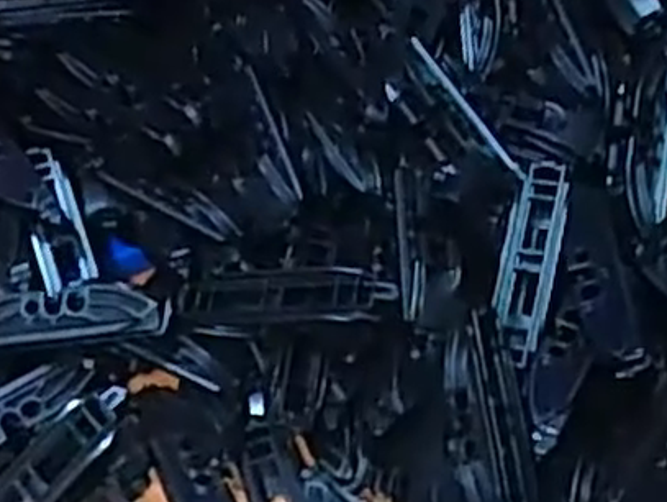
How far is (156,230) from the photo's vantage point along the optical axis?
0.418m

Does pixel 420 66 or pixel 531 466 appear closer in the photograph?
pixel 531 466

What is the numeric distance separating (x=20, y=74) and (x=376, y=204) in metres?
0.150

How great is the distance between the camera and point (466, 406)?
0.366 meters

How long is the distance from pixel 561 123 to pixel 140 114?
152 mm

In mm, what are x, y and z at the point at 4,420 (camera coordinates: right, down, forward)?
(-115, 59, 384)

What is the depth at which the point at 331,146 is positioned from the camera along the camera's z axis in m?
0.414

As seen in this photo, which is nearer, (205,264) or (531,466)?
(531,466)

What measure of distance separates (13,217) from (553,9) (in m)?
0.222

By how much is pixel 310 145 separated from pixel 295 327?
0.077 metres

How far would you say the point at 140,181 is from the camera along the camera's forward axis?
1.352ft

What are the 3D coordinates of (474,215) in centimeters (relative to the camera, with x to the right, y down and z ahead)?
(5.1, -1.3, 39.2)

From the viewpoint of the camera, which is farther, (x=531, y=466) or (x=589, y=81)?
(x=589, y=81)

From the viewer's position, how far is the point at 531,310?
379 mm

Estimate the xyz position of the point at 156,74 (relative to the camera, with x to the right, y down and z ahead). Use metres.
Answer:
(-0.063, -0.063, 0.389)

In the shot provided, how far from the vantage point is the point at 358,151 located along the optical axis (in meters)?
0.411

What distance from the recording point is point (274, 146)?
0.396 meters

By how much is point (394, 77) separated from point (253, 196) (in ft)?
0.225

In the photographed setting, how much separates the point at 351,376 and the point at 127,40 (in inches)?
5.85

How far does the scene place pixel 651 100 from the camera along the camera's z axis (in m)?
0.382

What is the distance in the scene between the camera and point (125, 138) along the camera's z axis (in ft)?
1.327
